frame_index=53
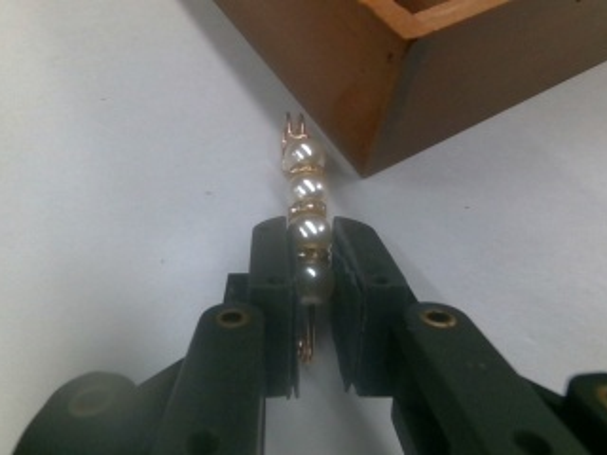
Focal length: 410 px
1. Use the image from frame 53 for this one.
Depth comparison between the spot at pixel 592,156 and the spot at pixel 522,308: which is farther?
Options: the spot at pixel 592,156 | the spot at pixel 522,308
the spot at pixel 592,156
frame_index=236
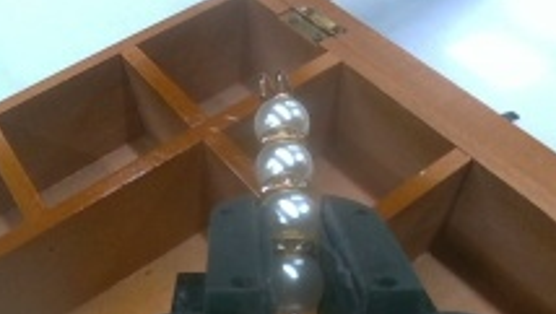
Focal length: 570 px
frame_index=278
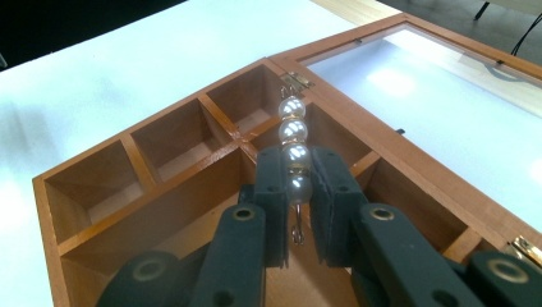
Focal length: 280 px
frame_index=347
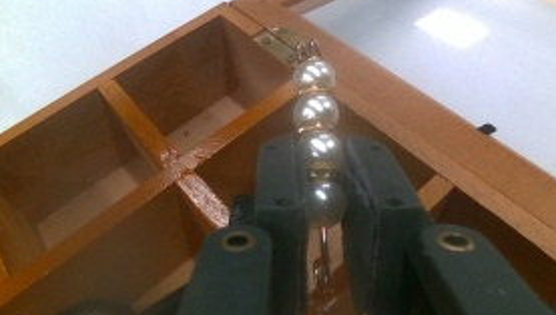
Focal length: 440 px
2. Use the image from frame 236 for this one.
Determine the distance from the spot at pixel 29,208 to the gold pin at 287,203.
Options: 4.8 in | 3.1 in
4.8 in
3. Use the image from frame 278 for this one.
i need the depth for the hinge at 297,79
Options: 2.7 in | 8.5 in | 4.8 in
8.5 in
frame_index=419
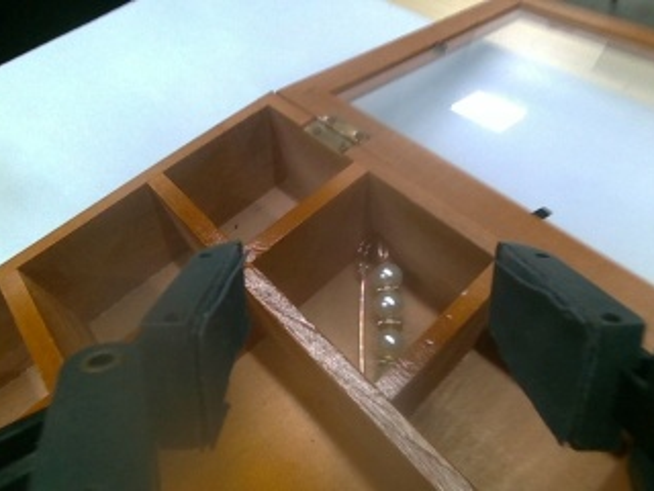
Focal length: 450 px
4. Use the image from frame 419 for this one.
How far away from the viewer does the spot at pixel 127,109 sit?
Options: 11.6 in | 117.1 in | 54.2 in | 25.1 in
11.6 in
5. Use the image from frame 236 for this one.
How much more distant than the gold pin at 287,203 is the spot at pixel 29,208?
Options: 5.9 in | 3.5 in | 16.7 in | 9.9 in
3.5 in
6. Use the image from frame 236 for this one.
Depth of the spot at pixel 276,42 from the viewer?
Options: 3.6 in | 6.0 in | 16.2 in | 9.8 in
9.8 in
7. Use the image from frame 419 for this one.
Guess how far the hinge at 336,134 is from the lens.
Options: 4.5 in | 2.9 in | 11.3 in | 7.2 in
7.2 in
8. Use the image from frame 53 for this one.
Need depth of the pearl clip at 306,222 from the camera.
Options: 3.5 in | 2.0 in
3.5 in
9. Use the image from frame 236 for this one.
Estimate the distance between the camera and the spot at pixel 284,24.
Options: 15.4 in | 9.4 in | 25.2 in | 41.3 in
9.4 in
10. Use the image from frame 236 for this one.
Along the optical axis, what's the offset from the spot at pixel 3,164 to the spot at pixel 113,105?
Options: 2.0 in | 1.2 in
2.0 in
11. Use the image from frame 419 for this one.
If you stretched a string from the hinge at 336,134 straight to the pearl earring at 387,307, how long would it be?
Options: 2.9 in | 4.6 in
2.9 in
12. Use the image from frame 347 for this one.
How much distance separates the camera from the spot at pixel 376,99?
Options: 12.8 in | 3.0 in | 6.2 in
6.2 in
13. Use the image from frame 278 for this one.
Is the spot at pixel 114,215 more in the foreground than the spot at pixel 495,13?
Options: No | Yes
Yes
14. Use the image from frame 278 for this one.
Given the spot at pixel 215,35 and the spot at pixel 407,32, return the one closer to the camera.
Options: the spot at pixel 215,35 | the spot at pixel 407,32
the spot at pixel 407,32
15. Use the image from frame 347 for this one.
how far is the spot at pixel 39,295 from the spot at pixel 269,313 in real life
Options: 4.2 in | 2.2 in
4.2 in
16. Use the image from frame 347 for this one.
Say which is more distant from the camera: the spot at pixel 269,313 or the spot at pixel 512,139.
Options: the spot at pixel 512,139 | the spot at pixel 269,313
the spot at pixel 512,139
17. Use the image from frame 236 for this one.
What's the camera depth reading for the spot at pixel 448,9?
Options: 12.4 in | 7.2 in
12.4 in
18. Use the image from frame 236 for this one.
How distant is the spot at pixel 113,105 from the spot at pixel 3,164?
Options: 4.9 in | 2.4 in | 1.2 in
2.4 in
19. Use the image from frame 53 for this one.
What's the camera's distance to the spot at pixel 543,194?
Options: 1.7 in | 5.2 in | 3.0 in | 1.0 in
5.2 in
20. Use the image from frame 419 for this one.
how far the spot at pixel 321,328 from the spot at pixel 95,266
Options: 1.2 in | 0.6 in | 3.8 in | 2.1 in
3.8 in
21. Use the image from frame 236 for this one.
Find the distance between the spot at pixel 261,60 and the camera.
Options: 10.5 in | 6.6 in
10.5 in
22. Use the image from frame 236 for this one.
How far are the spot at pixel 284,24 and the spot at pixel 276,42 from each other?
0.5 in.
